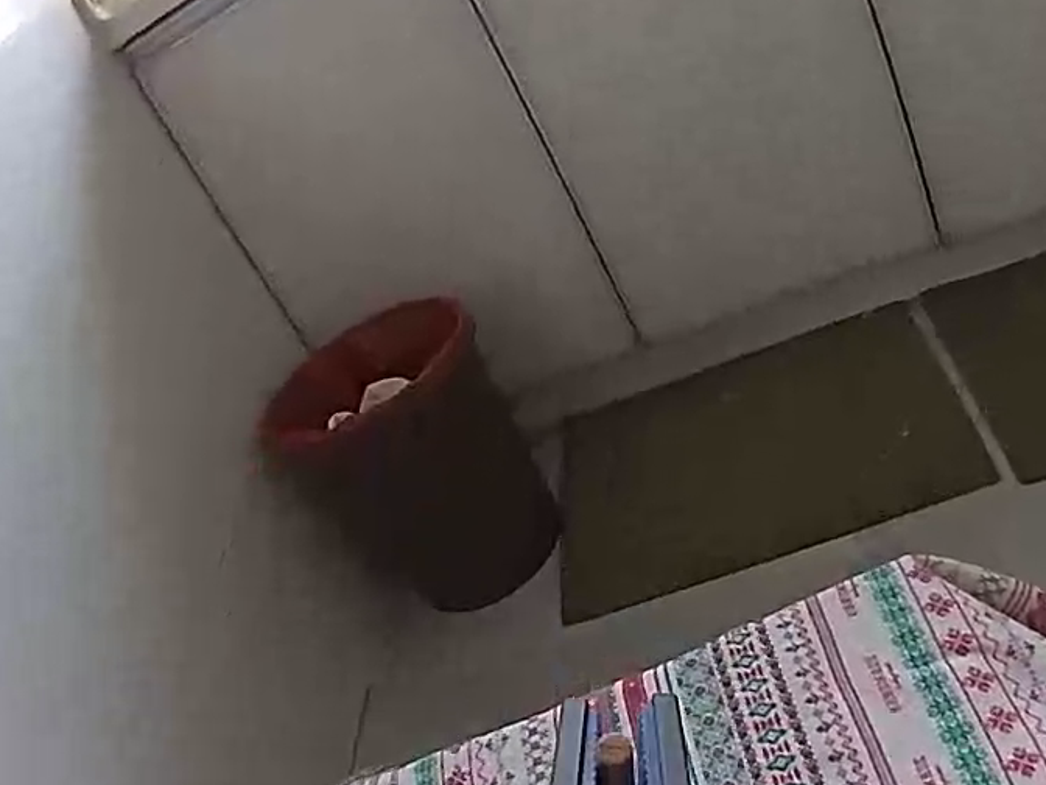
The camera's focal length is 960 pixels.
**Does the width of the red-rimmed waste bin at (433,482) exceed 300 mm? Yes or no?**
no

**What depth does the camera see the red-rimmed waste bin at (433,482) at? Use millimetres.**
1007 mm

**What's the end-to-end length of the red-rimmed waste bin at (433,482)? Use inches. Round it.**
14 in

